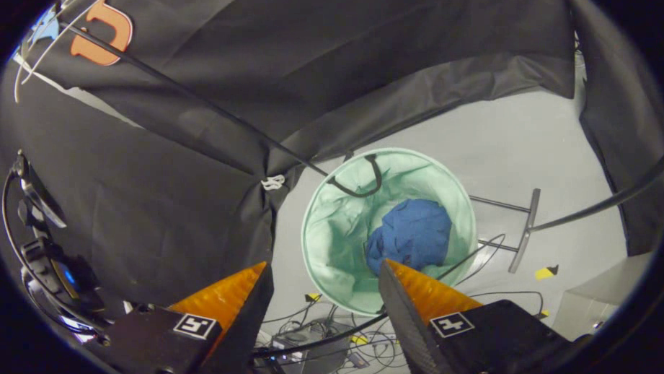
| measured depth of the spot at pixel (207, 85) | 60.4 cm |
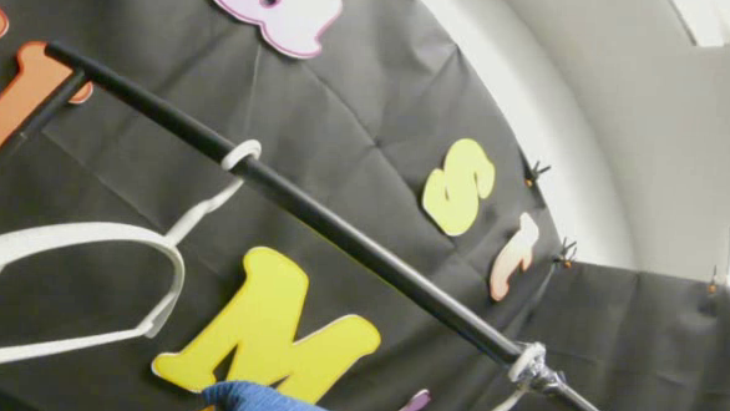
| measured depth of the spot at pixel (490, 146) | 93.2 cm |
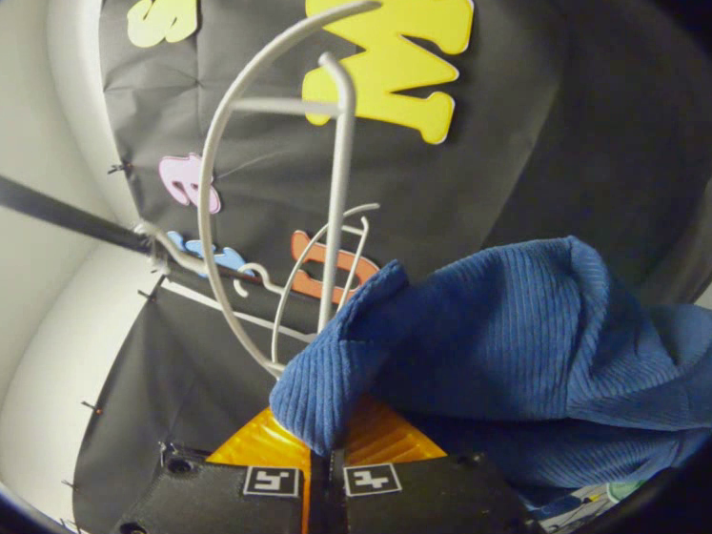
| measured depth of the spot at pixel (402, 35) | 37.7 cm |
